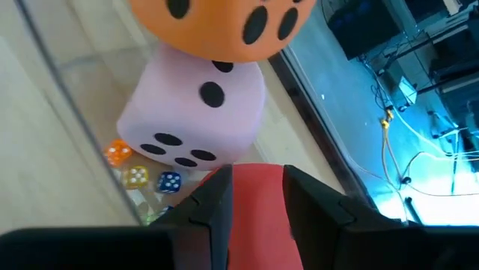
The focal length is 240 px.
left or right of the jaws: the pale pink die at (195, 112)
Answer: Left.
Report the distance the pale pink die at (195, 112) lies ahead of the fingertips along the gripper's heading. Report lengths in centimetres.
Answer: 3.2 centimetres.
